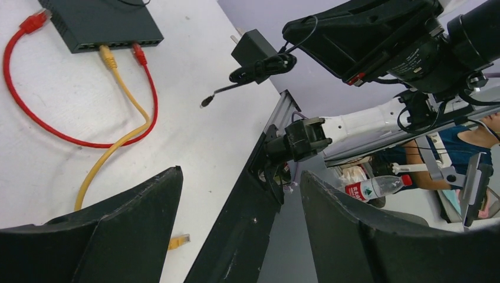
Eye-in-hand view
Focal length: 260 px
[request] Leave the leftmost of the two items and take the other. Which one gets taken, the free yellow plug at column 177, row 241 or the red plug at column 33, row 23?
[reply] the free yellow plug
[request] With the camera looking straight north, which compass direction, east or west, leads from the red plug at column 33, row 23 toward the free yellow plug at column 177, row 241?
[reply] east
